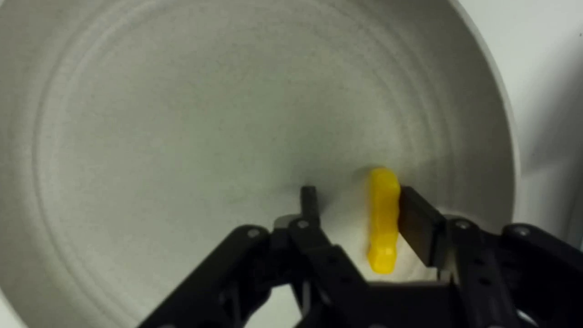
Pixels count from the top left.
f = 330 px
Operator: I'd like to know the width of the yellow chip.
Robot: around 1.4 cm
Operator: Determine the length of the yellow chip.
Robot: around 5.5 cm
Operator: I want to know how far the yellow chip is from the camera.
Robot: around 16.4 cm
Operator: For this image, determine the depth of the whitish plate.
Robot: around 17.1 cm
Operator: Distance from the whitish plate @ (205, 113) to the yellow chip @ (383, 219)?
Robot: around 10.4 cm
